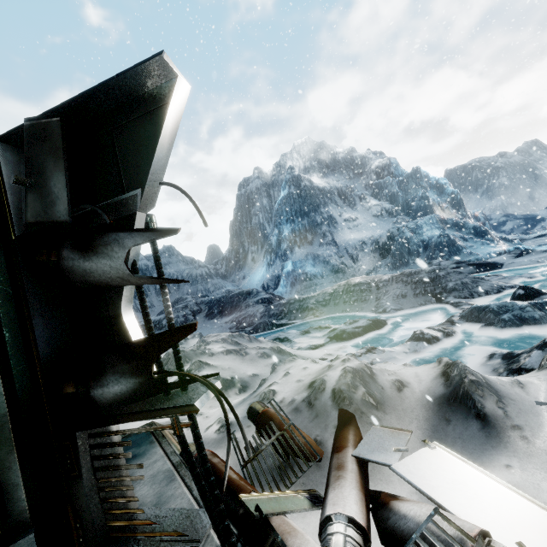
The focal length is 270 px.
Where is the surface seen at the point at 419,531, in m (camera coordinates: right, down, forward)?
(0.76, 1.34, 1.42)

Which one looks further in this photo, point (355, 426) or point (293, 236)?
point (293, 236)

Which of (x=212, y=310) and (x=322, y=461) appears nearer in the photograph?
(x=322, y=461)

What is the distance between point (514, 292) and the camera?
8.68 metres

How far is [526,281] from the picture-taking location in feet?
39.0

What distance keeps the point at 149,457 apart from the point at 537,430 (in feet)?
11.6

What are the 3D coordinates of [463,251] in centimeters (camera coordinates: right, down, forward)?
(1592, -182, 2289)

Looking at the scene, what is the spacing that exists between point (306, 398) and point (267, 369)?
3182 mm

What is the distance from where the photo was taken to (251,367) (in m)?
6.38

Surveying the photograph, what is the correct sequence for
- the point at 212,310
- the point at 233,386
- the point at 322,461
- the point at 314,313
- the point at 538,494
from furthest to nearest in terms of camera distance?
the point at 212,310
the point at 314,313
the point at 233,386
the point at 322,461
the point at 538,494

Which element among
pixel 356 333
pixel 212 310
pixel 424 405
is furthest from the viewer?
pixel 212 310

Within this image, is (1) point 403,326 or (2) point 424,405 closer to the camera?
(2) point 424,405

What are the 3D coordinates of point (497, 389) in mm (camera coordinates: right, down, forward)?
(2322, 1198, 2830)

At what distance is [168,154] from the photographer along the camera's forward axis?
5.70 feet

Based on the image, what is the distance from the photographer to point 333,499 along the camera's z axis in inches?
67.8

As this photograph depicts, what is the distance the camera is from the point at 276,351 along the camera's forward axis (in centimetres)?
721

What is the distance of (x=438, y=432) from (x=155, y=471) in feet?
8.67

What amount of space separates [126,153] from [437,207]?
45978 millimetres

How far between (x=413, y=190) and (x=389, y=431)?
46.9 m

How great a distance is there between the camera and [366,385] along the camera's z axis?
3230mm

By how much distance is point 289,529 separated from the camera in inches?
61.2

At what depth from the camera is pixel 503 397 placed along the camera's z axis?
273 centimetres

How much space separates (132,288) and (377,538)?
226 cm
